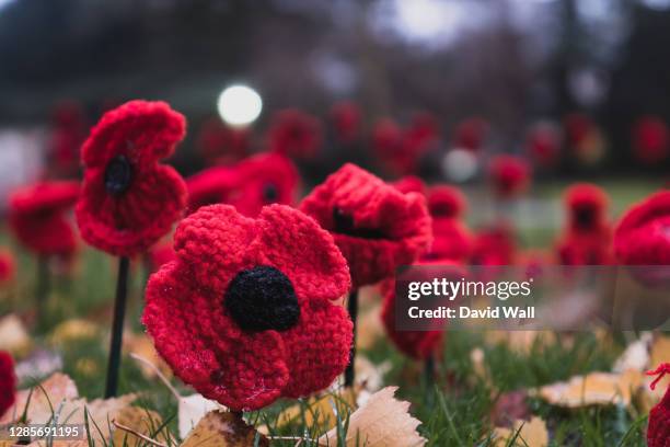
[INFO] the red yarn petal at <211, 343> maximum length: 2.8 in
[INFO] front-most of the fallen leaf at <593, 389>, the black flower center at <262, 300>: The black flower center
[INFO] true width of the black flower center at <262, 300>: 1.2 in
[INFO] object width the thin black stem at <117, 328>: 0.2 in
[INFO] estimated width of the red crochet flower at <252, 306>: 3.4 in
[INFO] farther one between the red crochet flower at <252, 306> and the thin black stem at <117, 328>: The thin black stem
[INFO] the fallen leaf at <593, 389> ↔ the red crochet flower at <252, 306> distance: 10.3 in
